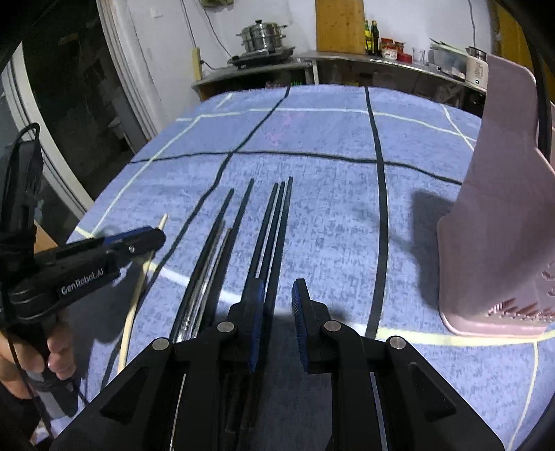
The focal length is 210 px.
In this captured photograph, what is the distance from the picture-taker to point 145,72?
0.722 meters

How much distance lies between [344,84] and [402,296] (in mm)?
1426

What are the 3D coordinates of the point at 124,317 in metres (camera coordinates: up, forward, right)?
(-0.069, 0.133, -0.125)

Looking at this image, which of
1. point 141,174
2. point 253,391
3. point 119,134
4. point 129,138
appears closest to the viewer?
point 253,391

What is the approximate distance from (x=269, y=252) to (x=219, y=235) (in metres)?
0.046

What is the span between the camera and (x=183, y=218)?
0.189m

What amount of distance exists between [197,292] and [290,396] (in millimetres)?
91

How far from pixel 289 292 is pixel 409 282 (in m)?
0.079

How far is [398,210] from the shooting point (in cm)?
15.0

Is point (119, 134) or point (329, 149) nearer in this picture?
point (329, 149)

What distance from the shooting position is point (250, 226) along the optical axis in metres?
0.168

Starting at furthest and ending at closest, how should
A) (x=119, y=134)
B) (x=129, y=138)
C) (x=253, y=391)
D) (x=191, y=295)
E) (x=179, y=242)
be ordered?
(x=119, y=134) > (x=129, y=138) > (x=179, y=242) > (x=191, y=295) > (x=253, y=391)

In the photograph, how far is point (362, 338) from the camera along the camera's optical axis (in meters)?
0.072

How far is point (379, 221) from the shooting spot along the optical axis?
148 millimetres

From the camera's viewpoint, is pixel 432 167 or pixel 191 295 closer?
pixel 191 295

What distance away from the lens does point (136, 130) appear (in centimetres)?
137.3

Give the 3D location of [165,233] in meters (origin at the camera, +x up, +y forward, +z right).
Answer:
(0.000, 0.182, -0.102)

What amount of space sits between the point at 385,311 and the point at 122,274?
8.45 inches

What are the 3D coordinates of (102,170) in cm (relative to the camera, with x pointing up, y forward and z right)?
(89.4, 218.0, -245.2)

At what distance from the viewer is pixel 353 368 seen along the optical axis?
0.055m

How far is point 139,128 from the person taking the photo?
1.331 meters

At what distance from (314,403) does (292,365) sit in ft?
0.087

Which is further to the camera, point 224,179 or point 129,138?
point 129,138
